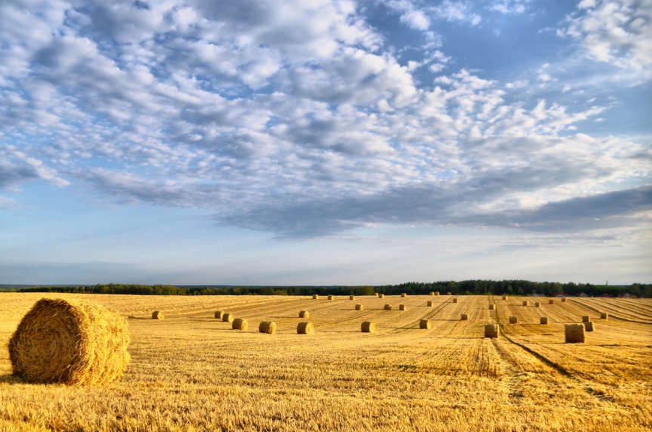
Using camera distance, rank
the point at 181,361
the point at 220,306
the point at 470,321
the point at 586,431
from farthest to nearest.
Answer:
the point at 220,306
the point at 470,321
the point at 181,361
the point at 586,431

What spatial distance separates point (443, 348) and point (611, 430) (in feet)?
39.3

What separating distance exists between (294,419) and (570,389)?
21.3 feet

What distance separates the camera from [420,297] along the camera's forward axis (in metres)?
65.0

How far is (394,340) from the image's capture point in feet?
71.3

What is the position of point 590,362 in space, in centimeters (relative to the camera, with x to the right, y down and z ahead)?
(771, 428, 1398)

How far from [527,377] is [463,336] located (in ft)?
50.4

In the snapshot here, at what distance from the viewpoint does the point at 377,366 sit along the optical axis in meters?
12.8

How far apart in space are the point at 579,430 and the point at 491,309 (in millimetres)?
43524

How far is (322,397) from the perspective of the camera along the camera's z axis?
8283 millimetres

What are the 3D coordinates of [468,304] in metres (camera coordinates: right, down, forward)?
(15.79, 9.92, 53.18)

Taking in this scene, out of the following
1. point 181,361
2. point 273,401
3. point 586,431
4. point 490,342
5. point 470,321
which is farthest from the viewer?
point 470,321

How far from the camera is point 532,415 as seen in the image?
22.5ft

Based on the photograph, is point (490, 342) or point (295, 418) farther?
point (490, 342)

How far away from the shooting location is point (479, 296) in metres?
73.1

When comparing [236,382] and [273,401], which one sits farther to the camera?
[236,382]

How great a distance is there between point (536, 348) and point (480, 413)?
525 inches

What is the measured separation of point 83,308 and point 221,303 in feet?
132

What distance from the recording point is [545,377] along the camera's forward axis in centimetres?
1151

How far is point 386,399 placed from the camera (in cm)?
820

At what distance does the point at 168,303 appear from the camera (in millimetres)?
45391

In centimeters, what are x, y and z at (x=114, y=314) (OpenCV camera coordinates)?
(-517, 242, 1151)
